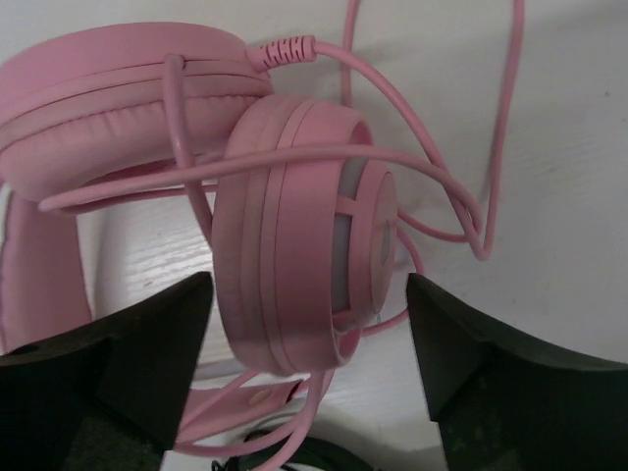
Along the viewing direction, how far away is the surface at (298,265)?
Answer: 10.3 cm
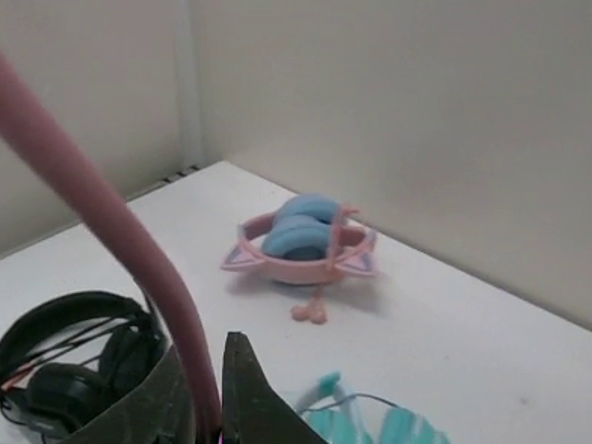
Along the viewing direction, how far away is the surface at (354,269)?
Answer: 65.6 cm
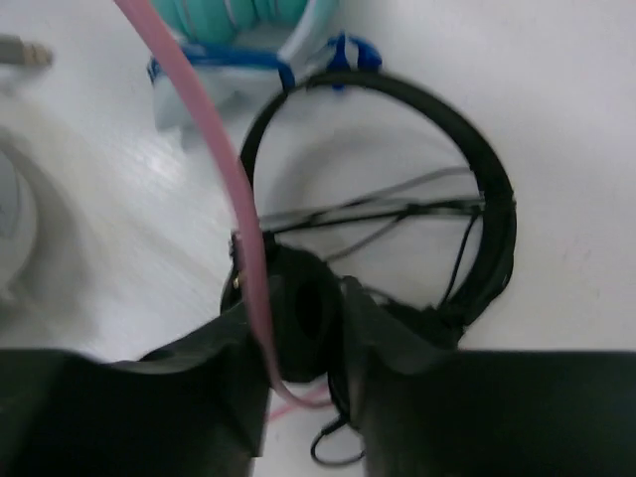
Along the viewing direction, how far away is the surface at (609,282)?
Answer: 23.8 cm
